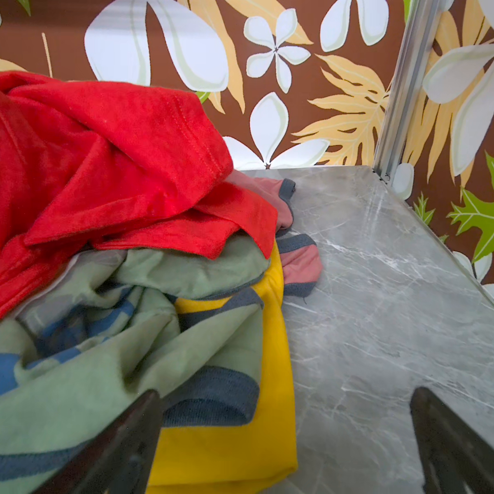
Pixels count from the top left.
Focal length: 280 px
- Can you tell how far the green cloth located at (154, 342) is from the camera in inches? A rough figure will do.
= 5
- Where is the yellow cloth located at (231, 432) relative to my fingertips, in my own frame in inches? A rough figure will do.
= 1 left; 3 down; 1 forward
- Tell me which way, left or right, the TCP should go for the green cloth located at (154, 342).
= left
